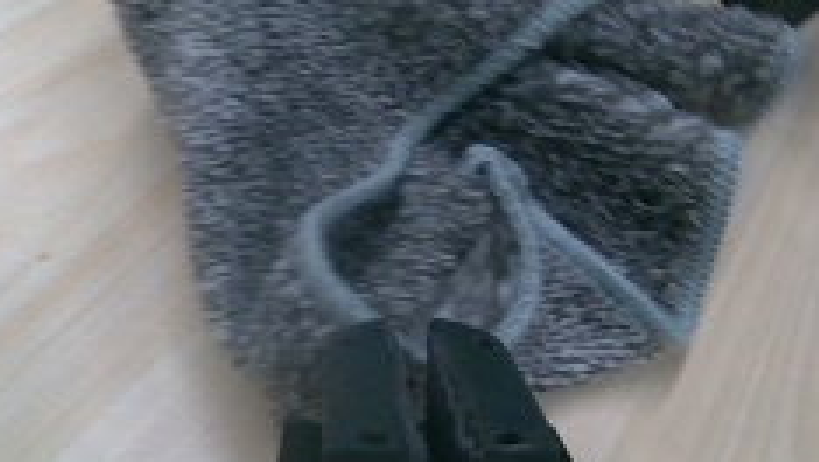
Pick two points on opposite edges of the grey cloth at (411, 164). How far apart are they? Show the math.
Actual span ≈ 11.5 cm
Edge pixels: (183, 164), (736, 164)
Span in pixels = 736 - 183 = 553 px
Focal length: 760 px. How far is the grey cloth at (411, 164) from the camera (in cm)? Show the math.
Depth = focal length * actual span / span in pixels = 760 * 11.5 / 553 = 15.8 cm
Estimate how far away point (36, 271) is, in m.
0.158
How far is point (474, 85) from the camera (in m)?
0.165
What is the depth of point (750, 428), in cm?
15.6
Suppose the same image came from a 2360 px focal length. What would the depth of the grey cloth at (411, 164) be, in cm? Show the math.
Depth = focal length * actual span / span in pixels = 2360 * 11.5 / 553 = 49.1 cm
